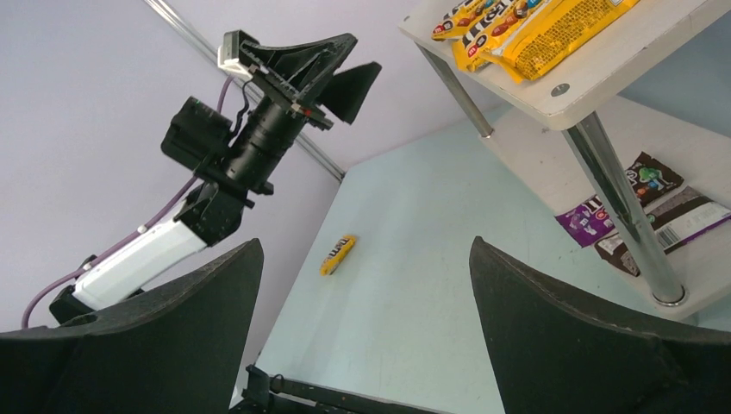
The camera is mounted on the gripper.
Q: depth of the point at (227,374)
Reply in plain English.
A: 0.110 metres.
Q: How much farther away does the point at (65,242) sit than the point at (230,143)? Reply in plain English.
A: Depth difference is 0.347 metres.
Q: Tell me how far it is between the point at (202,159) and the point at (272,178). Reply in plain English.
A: I get 0.767 metres.
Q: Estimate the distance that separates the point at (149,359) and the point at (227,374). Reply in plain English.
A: Close to 0.045 metres.
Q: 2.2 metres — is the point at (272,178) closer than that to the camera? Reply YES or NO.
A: YES.
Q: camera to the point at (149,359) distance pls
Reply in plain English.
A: 0.071 metres, roughly.
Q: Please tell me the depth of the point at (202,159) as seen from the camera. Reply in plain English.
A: Estimated at 0.407 metres.
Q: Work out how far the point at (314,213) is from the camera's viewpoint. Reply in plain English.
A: 1.252 metres from the camera.
